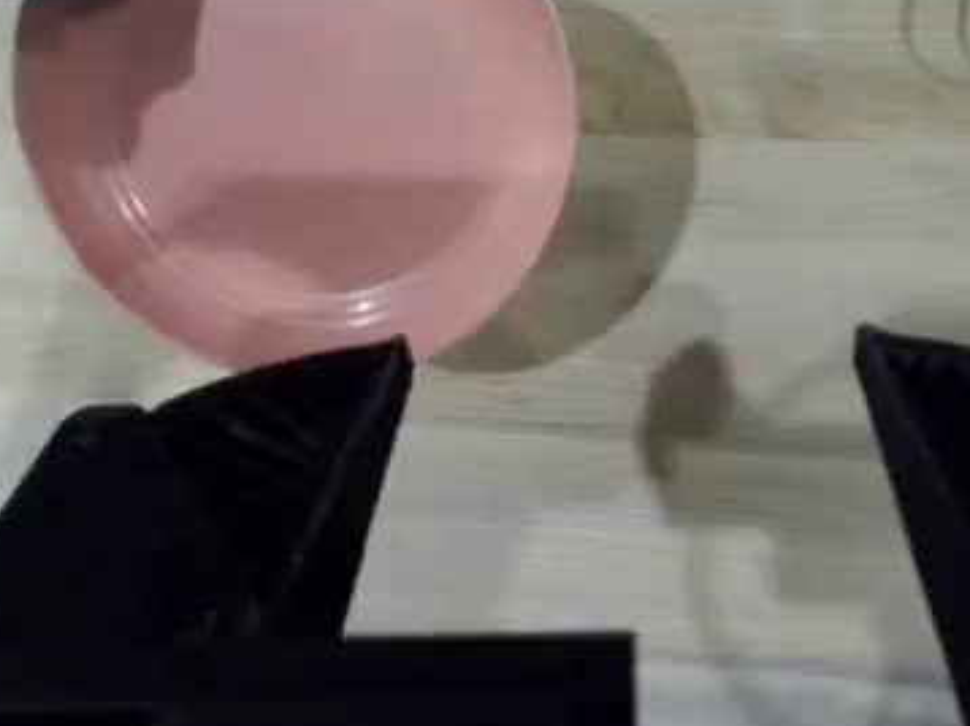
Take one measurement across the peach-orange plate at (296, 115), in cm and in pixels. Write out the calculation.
Real size ≈ 17.7 cm
Edge pixels: (16, 112), (570, 73)
Size in pixels = √((570 - 16)² + (112 - 73)²) = 555 px
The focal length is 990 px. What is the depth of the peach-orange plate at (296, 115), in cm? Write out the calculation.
Depth = focal length · real size / size in pixels = 990 · 17.7 / 555 = 31.6 cm
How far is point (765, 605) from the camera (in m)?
0.416
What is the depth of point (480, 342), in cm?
45.1
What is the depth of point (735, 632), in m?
0.417
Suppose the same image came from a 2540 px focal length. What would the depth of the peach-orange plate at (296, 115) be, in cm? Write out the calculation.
Depth = focal length · real size / size in pixels = 2540 · 17.7 / 555 = 81.0 cm
